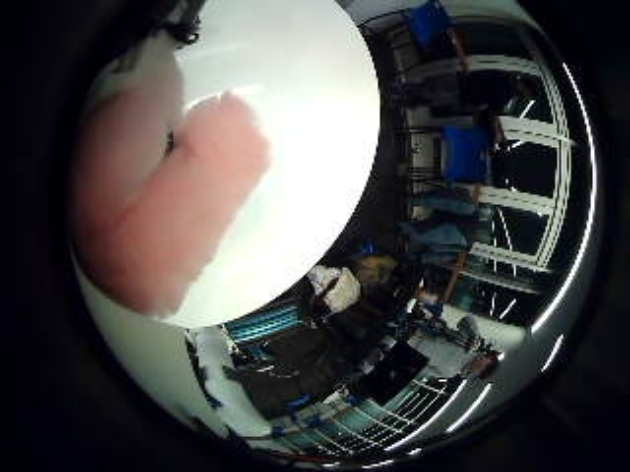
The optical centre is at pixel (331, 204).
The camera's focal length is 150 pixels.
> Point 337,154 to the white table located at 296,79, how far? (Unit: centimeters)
18.9 centimeters.
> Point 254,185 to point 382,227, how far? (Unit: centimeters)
191.1 centimeters.
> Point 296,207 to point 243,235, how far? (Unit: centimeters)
11.6 centimeters.
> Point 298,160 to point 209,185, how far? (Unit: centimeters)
16.6 centimeters.
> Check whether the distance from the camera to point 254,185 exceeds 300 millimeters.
No.
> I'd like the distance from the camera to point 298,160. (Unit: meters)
0.279 meters.
